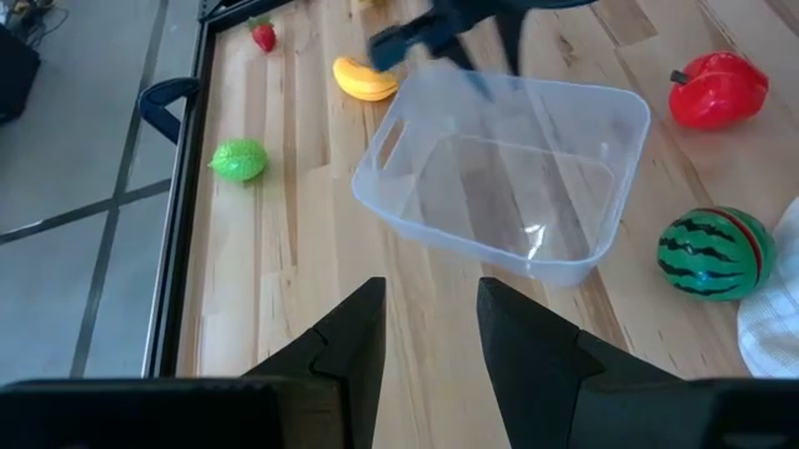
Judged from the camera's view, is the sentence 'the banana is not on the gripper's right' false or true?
True.
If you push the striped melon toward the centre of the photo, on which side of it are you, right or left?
Right.
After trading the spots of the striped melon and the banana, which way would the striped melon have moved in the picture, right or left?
Left.
